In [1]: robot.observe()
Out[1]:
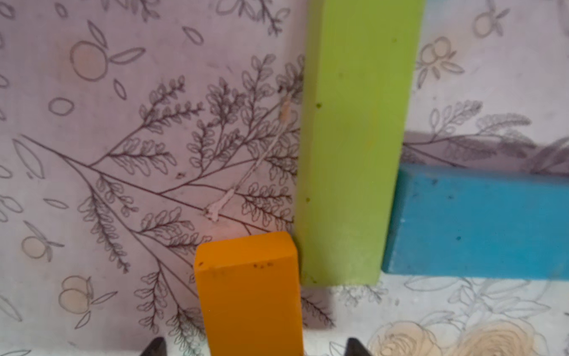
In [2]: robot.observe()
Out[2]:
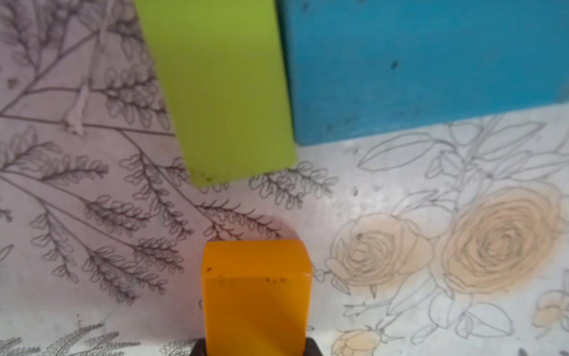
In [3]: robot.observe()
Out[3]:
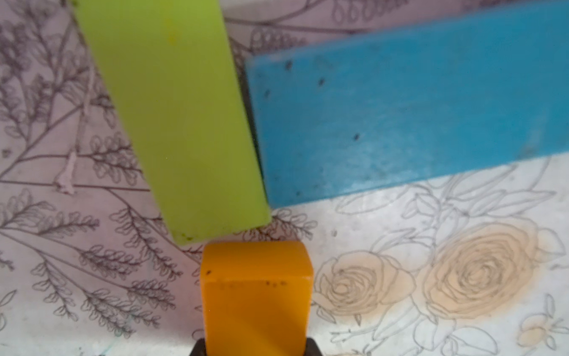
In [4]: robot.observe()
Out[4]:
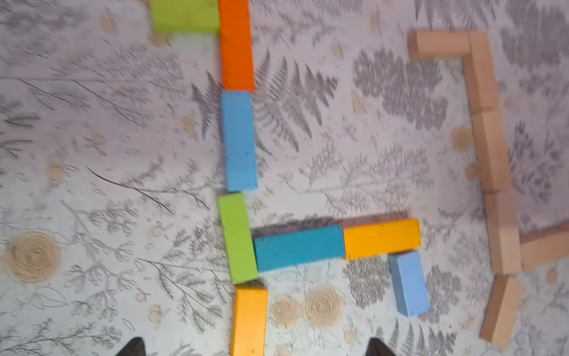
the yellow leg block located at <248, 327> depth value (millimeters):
242
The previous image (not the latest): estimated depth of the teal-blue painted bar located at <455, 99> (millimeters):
58
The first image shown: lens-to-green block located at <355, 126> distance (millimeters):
74
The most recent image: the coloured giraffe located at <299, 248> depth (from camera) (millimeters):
263
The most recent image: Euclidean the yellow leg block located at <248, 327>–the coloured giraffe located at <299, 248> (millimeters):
78
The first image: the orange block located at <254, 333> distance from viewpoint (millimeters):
77
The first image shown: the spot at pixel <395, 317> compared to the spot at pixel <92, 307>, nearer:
spot at pixel <92, 307>
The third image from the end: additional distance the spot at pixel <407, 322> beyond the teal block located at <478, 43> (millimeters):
46
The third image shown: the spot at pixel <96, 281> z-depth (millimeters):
77
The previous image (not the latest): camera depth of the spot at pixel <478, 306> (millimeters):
103
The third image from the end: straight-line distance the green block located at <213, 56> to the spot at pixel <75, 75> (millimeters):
33
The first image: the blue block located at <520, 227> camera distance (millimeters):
89
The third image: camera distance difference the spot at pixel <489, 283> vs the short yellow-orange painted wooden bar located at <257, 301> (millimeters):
27
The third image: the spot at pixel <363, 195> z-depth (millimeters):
79
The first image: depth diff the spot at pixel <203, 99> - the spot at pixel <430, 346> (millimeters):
-38
